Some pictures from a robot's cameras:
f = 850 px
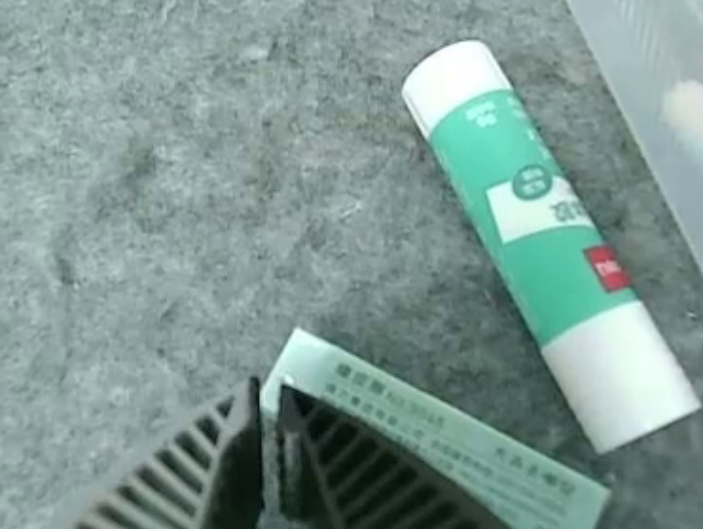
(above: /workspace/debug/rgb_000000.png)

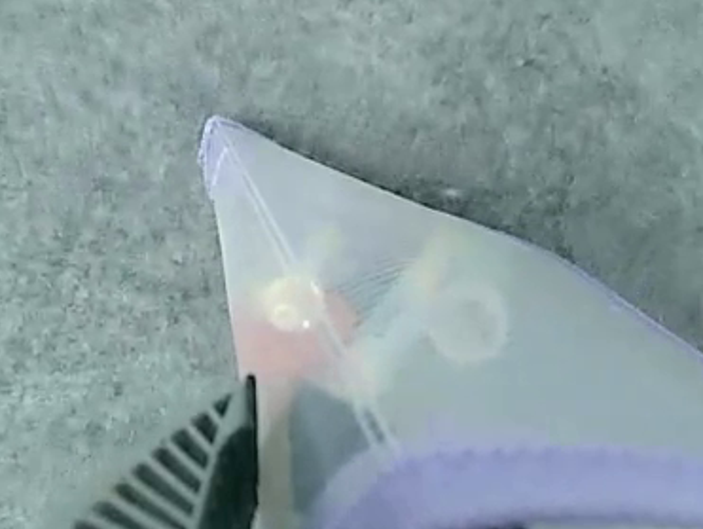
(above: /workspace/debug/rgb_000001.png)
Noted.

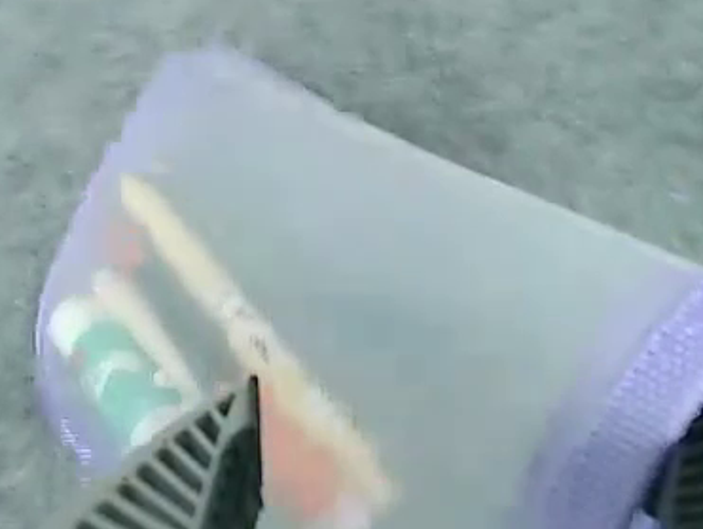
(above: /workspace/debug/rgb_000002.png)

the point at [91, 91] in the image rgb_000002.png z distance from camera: 32 cm.
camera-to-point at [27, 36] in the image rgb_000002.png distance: 32 cm.
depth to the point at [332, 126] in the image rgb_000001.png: 29 cm.
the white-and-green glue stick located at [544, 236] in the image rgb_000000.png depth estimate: 15 cm.
